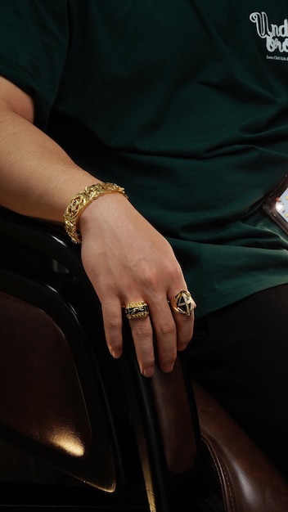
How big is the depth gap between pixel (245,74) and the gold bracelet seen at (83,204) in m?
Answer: approx. 0.294 metres
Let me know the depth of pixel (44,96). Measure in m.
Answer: approx. 1.091 metres
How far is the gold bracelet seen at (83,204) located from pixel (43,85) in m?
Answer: approx. 0.216 metres
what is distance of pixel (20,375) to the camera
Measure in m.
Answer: approx. 1.054 metres
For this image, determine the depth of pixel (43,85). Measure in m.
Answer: approx. 1.090 metres
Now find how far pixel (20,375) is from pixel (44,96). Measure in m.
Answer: approx. 0.320 metres
